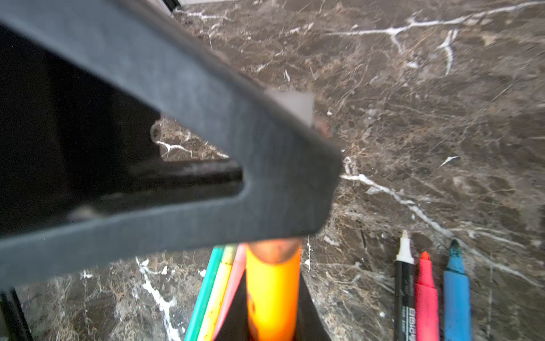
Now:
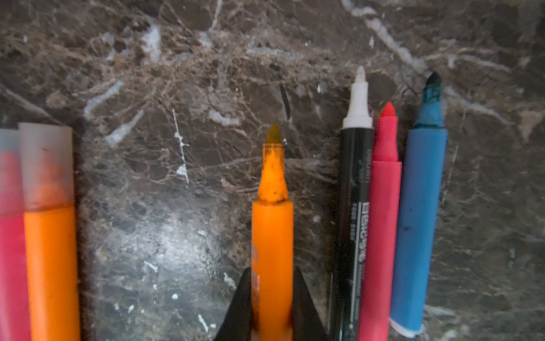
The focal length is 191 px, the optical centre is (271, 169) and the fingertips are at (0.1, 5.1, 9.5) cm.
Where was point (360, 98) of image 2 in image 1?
[405, 246]
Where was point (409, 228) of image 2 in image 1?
[451, 339]
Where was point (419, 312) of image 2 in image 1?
out of view
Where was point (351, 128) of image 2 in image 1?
[400, 261]
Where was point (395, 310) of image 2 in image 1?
out of view
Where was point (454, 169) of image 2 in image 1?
[493, 309]
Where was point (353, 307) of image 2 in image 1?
out of view
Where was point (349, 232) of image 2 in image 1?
[401, 325]
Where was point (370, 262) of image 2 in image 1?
out of view
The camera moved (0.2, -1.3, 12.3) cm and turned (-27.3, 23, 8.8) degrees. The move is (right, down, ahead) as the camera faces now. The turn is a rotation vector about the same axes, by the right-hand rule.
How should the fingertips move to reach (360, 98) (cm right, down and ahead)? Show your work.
Same point in image 1: (405, 246)
Lens distortion: small
Without the rotation = (405, 246) rotated by (27.3, -23, -8.8) degrees = (309, 134)
Shift in x = 309 - 360 = -51 px
Pixels from centre = 309 - 271 = 38 px
Depth = (focal length * move right - pixels from centre * move ahead) / shift = (191 * 0.2 - 38 * 12.3) / (-51) = (38.2 - 467.4) / (-51) = -429.2 / (-51) = 8.4 cm
Right of the camera ≈ 3.9 cm
Down from the camera ≈ -2.9 cm
Offset = (right, down, depth) - fingertips = (3.9, -2.9, 8.4) - (0.1, 5.1, 9.5) = (3.8, -8.0, -1.1) cm
Is that point where the fingertips would close? no
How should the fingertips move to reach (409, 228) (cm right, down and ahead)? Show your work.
Same point in image 1: (451, 339)
Lens distortion: small
Without the rotation = (451, 339) rotated by (27.3, -23, -8.8) degrees = (332, 187)
Shift in x = 332 - 409 = -77 px
Pixels from centre = 332 - 271 = 61 px
Depth = (focal length * move right - pixels from centre * move ahead) / shift = (191 * 0.2 - 61 * 12.3) / (-77) = (38.2 - 750.3) / (-77) = -712.1 / (-77) = 9.2 cm
Right of the camera ≈ 6.7 cm
Down from the camera ≈ 2.7 cm
Offset = (right, down, depth) - fingertips = (6.7, 2.7, 9.2) - (0.1, 5.1, 9.5) = (6.6, -2.4, -0.3) cm
Is that point where the fingertips would close? no
